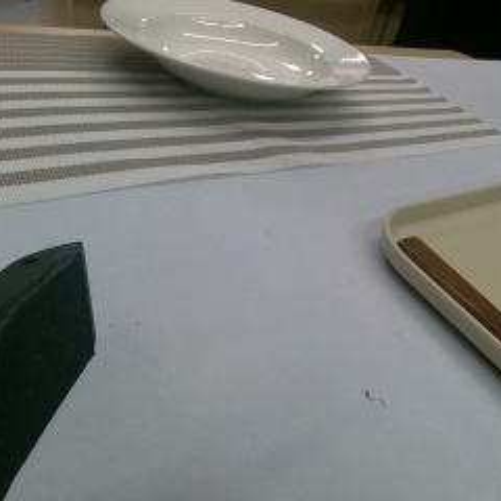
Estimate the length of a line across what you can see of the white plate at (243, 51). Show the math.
Physical size: about 18.8 cm
Edge pixels: (105, 21), (364, 79)
Apparent size = sqrt((364 - 105)^2 + (79 - 21)^2) = 265 px
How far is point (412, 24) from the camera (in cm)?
152.0
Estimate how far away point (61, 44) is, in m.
0.356
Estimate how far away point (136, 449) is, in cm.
12.9
